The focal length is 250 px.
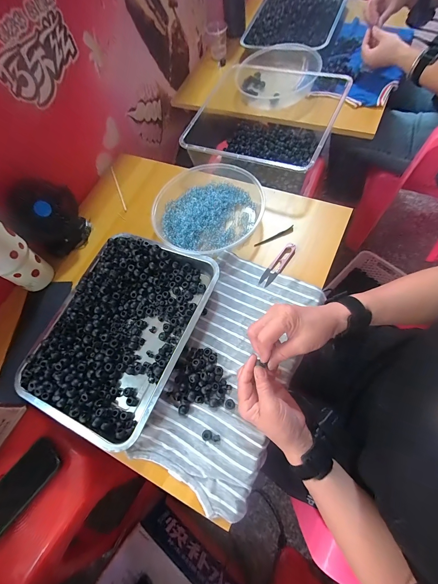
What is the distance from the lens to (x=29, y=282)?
0.520 metres

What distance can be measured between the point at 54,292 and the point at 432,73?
3.241 ft

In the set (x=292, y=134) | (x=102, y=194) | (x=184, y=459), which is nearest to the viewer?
(x=184, y=459)

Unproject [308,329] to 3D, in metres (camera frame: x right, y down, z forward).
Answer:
(0.114, 0.052, 0.320)

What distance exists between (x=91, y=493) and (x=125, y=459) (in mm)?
203

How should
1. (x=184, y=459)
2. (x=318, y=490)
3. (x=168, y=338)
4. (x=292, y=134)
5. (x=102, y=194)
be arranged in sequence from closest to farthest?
(x=318, y=490) < (x=184, y=459) < (x=168, y=338) < (x=102, y=194) < (x=292, y=134)

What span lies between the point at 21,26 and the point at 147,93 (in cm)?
33.2

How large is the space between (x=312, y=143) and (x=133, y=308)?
625 mm

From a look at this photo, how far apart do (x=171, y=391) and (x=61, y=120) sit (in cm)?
58.9

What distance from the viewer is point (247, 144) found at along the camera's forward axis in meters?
0.725

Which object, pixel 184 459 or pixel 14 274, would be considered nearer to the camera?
pixel 184 459

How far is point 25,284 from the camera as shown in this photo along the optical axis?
1.701 ft

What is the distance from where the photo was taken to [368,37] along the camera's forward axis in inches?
27.96

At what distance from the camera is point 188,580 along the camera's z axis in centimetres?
54.2

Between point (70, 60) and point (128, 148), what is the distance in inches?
8.16

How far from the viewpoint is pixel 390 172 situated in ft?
2.642

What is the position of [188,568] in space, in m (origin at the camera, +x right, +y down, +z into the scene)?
(-0.077, 0.689, 0.567)

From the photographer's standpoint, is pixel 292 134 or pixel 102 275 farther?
pixel 292 134

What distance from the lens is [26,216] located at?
50.7cm

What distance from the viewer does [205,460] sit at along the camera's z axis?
36.2 cm

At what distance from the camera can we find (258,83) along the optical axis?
0.786 meters

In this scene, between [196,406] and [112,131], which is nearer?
[196,406]

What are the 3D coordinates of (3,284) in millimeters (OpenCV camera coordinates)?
(-422, -8, 502)
